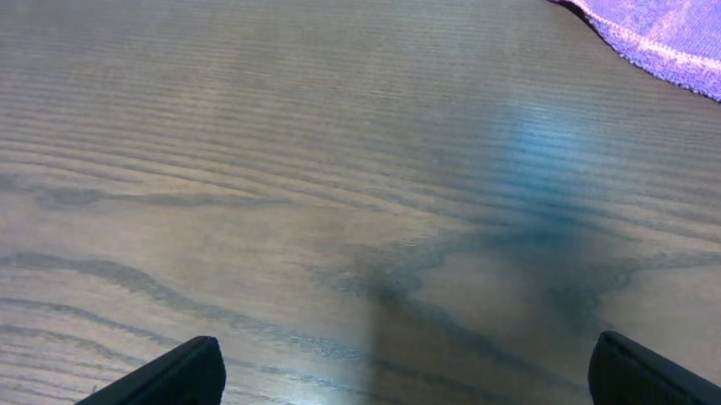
### In the wrist camera image, does the gripper need to move up or down to point straight at the purple cloth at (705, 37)?
Up

### Should the hand be moved left or right to match up with the purple cloth?
Right

### please estimate depth for the purple cloth
[centimeters]
Approximately 24.3 cm

